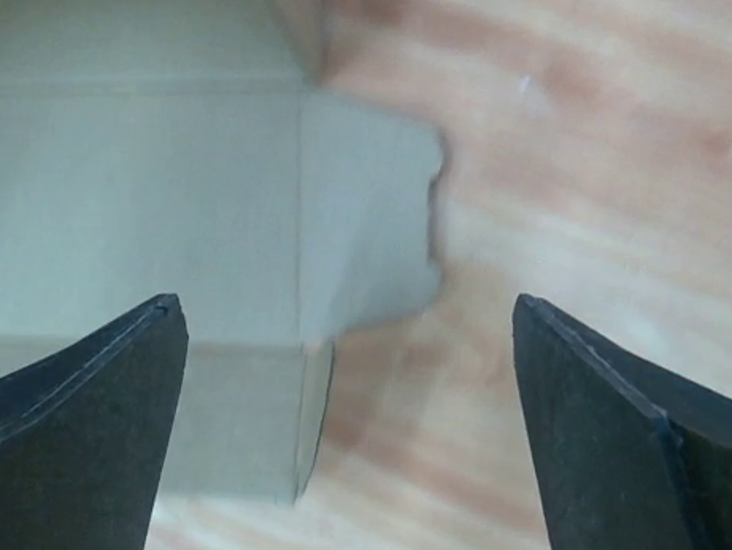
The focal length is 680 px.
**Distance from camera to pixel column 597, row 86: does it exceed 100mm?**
yes

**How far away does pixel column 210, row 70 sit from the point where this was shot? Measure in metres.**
Somewhere near 0.232m.

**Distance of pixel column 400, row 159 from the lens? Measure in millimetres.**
226mm.

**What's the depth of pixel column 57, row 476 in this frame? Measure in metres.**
It's 0.087m away.

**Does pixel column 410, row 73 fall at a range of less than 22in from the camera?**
yes

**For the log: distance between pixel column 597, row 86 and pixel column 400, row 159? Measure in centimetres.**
Just about 6.8cm.

